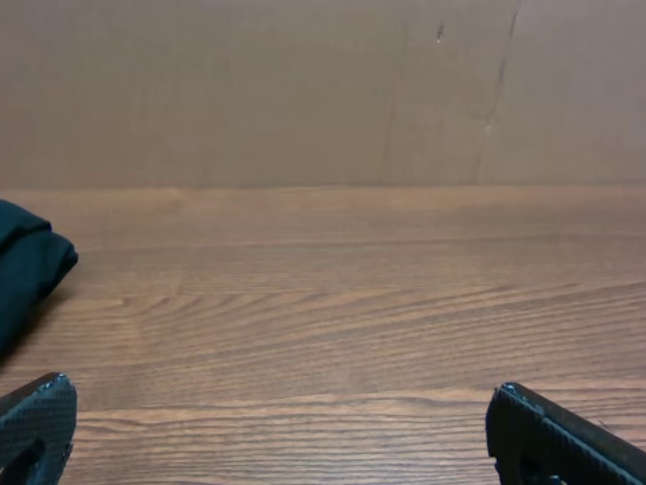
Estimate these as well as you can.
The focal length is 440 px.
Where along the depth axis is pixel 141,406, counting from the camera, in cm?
28.3

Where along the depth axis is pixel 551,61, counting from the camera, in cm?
61.3

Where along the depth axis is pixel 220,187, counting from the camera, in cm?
59.8

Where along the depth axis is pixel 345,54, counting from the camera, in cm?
55.4

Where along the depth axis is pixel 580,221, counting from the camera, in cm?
58.7

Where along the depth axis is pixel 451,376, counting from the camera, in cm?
33.4

